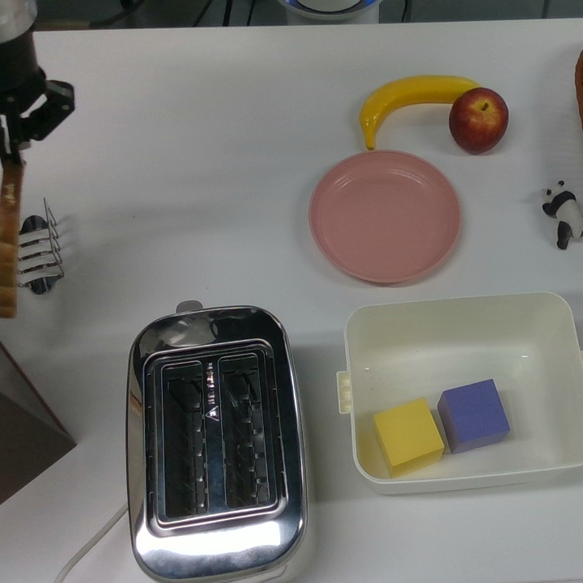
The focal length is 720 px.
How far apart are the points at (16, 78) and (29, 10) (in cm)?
6.4
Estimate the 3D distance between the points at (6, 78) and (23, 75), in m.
0.014
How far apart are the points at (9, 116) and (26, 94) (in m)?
0.027
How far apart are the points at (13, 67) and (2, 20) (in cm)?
5.2
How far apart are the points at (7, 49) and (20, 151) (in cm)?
15.2
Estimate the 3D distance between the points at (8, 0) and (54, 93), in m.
0.127
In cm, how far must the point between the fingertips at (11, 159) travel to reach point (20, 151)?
2.3
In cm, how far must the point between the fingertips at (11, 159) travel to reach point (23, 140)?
4.7
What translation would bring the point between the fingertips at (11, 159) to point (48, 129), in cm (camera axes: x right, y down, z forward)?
5.4, -2.1, -3.8
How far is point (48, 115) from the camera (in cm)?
65.3
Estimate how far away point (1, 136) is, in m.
0.678
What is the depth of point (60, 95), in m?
0.645
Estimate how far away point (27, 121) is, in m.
0.671
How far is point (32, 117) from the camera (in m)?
0.672
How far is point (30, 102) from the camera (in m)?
0.636
